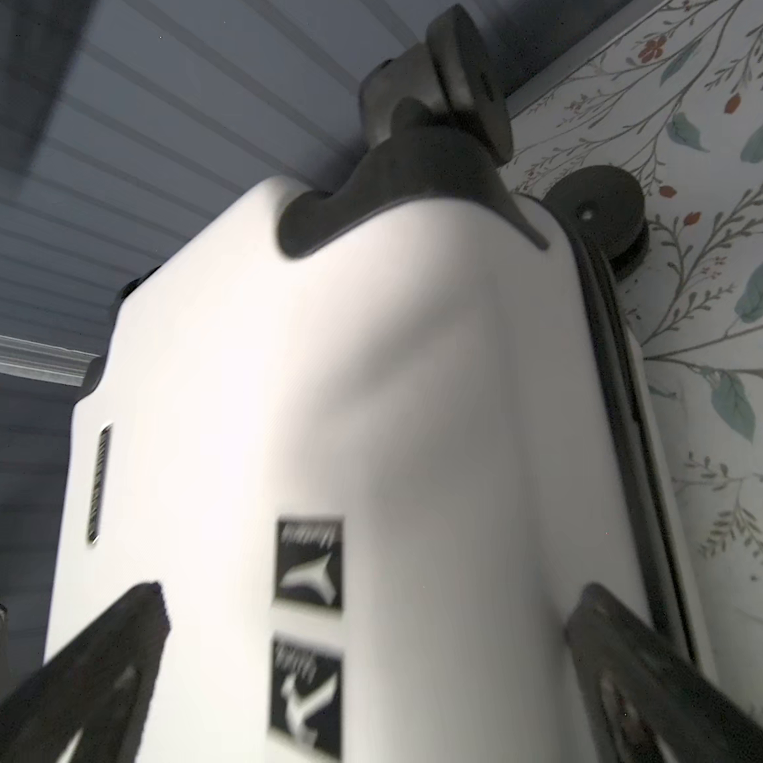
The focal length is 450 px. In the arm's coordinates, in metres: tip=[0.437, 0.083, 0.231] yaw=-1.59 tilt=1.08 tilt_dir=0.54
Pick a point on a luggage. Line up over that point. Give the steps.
Luggage: pixel (306, 381)
Going straight down, the gripper lands at: (651, 568)
Offset right in the picture ≈ -0.030 m
Offset up in the picture ≈ 0.057 m
Picture right, in the arm's axes = (cos(yaw), sin(yaw)) = (cos(-1.59), sin(-1.59)) = (-0.019, -1.000)
Picture up, in the arm's axes = (-sin(yaw), cos(yaw)) = (1.000, -0.019)
Move = offset right * picture right + offset up * picture up = -0.030 * (-0.019, -1.000) + 0.057 * (1.000, -0.019) = (0.058, 0.029) m
New position = tip + move = (0.437, 0.083) + (0.058, 0.029) = (0.495, 0.112) m
Distance to move = sqrt(0.058^2 + 0.029^2) = 0.065 m
Lined up before the move (within 0.02 m)? 0.065 >= 0.02, so no
